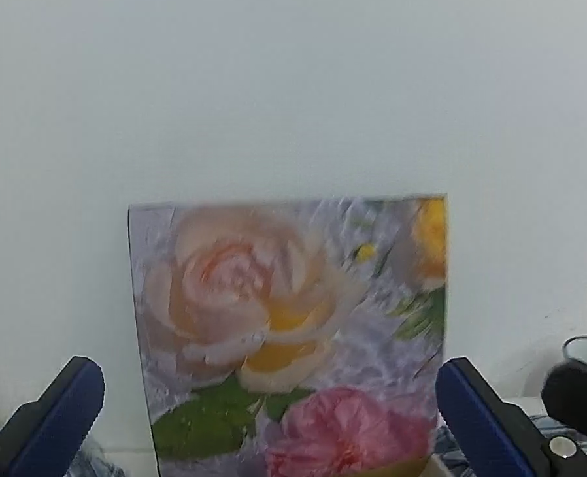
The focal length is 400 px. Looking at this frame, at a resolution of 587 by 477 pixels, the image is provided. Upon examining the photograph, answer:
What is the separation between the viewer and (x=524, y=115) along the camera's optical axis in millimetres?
398

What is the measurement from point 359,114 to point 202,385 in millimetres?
287

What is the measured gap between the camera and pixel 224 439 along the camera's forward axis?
0.346 metres

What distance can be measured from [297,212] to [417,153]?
0.138m

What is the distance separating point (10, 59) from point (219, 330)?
321mm

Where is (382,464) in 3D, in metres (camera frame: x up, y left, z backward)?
(-0.239, -0.097, -0.372)

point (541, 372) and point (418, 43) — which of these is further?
point (541, 372)

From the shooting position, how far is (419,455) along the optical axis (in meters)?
0.378

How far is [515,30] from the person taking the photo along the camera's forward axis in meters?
0.370

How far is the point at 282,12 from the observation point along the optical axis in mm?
320

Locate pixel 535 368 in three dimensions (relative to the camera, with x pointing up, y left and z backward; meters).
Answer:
(-0.195, -0.372, -0.512)

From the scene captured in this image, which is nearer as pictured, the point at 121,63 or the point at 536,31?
the point at 121,63

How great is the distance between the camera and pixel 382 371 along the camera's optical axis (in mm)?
367

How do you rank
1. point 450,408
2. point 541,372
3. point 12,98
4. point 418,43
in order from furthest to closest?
point 541,372 > point 418,43 > point 12,98 > point 450,408

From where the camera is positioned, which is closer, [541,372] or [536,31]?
[536,31]

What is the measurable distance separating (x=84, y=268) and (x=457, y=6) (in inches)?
18.17

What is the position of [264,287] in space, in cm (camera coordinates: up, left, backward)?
(-4.3, 2.5, -34.7)

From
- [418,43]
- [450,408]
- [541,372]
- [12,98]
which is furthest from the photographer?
[541,372]

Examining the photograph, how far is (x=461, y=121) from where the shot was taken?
382mm

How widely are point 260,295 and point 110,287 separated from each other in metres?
0.143

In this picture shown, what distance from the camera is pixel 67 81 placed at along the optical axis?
0.295m

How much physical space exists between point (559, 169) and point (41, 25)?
1.958ft

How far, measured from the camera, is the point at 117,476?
334 millimetres
